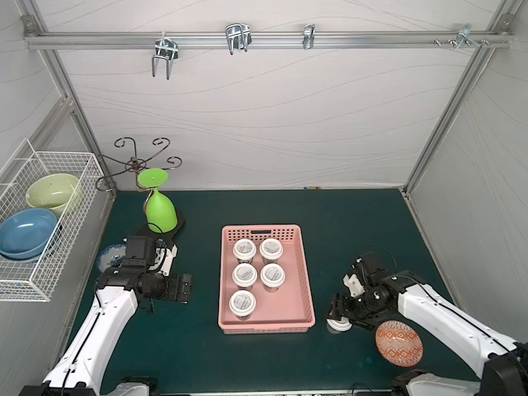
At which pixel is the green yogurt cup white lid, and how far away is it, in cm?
(244, 250), 98.2 cm
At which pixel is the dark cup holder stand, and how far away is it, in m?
(134, 164), 0.851 m
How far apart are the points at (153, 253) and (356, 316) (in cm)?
49.6
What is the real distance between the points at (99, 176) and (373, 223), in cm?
91.4
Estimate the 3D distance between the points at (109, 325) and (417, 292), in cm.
54.3
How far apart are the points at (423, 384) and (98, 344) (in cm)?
61.4
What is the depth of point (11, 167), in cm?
73.1
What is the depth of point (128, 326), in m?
0.54
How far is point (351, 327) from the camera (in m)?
0.82
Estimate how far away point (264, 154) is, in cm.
116.1
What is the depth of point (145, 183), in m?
0.77
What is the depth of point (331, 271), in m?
1.02
